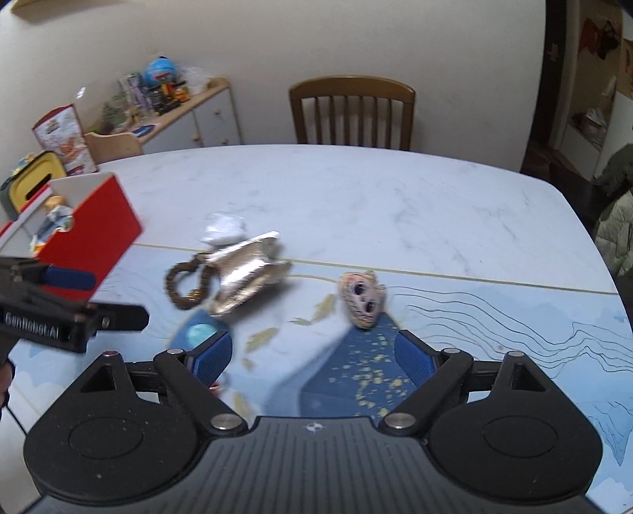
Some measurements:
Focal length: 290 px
Prompt: What depth does the camera see the point at (296, 106) at, in inches? Number only.
Response: 38.2

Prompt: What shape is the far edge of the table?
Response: Curved

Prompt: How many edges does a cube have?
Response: It has 12 edges

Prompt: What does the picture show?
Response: A black gripper with blue pads faces a marble-patterned table holding a few small items and a red and white box, with a wooden chair behind it.

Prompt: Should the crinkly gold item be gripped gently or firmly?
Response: Gently

Prompt: How far from the camera would you say the point at (362, 299) is, in inches? Number only.
Response: 10.0

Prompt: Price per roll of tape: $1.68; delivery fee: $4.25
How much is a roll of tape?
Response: $1.68 per roll

